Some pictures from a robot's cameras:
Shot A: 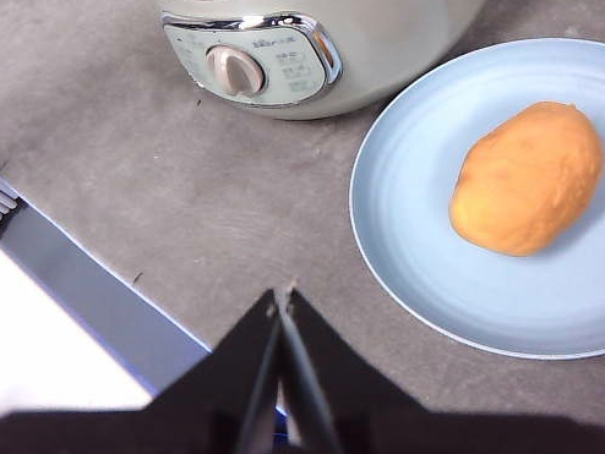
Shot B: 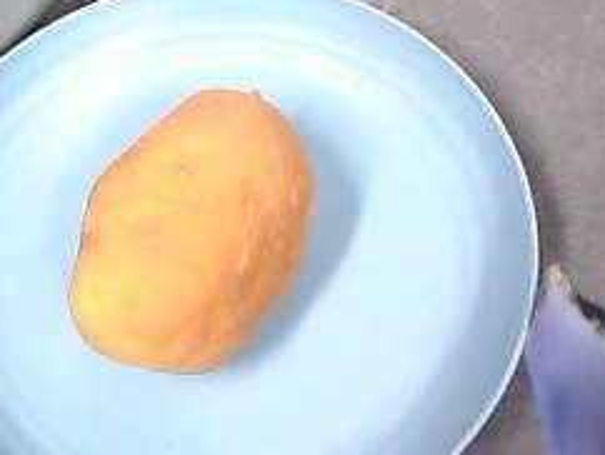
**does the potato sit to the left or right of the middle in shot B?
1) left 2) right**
1)

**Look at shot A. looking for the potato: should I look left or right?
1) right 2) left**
1)

